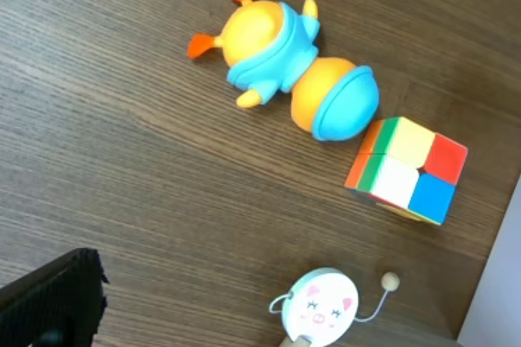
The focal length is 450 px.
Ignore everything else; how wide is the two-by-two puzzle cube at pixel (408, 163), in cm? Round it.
6 centimeters wide.
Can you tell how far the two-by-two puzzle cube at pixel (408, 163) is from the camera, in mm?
265 millimeters or so.
